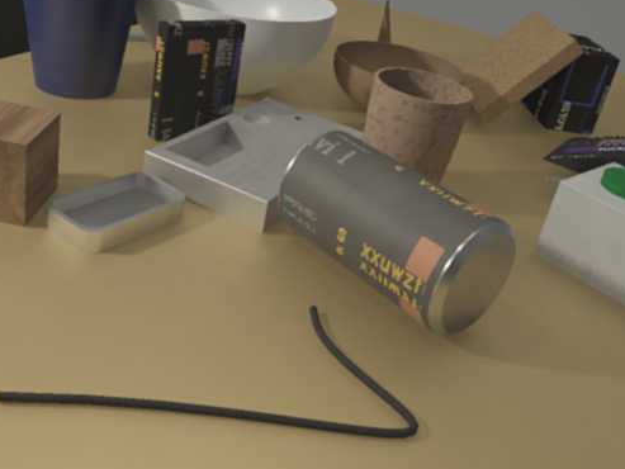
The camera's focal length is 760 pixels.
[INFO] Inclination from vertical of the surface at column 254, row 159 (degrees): 90
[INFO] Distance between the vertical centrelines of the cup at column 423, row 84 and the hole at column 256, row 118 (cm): 11.1
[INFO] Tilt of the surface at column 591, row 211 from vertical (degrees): 0
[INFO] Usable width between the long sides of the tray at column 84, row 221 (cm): 3.7
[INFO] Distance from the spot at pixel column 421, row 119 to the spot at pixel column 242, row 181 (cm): 12.1
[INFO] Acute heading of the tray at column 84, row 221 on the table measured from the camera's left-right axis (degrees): 54
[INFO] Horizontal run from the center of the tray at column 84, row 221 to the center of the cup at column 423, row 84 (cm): 20.3
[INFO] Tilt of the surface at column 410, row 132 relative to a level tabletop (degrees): 87
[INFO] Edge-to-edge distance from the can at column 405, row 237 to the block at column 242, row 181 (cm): 0.6
